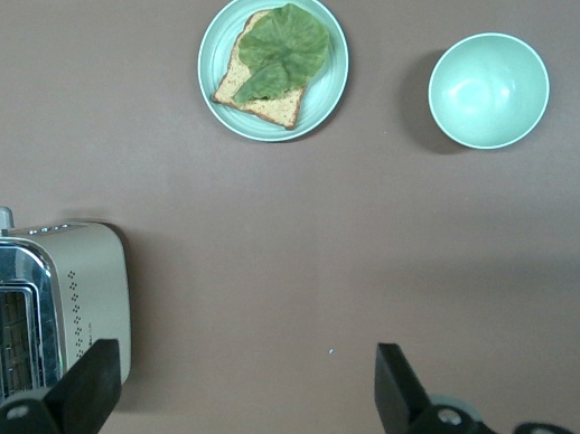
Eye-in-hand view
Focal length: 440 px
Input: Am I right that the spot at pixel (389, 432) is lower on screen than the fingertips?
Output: yes
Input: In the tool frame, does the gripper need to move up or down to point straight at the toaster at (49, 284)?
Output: down
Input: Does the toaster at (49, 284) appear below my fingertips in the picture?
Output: no
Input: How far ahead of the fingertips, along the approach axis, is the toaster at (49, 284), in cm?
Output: about 29.3 cm
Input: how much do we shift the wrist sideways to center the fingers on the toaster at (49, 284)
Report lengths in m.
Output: left by 0.231 m
